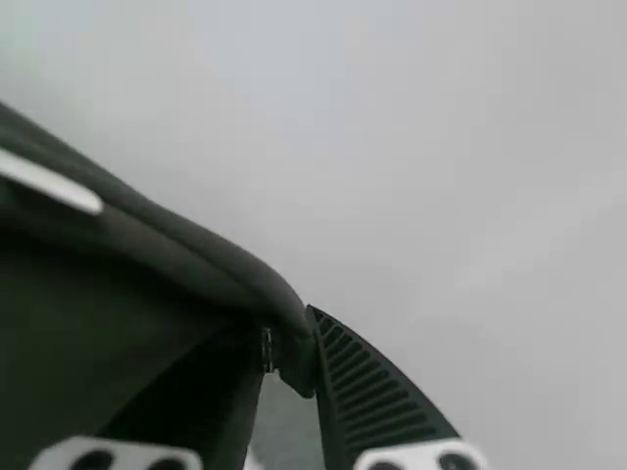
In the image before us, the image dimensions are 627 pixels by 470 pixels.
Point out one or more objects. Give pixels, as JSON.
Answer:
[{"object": "white label", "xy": [49, 185]}, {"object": "shirt", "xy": [119, 295]}]

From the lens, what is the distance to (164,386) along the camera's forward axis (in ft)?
0.30

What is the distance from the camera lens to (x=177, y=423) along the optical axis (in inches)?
3.25

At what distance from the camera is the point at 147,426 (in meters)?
0.08

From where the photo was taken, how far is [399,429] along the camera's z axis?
85 mm
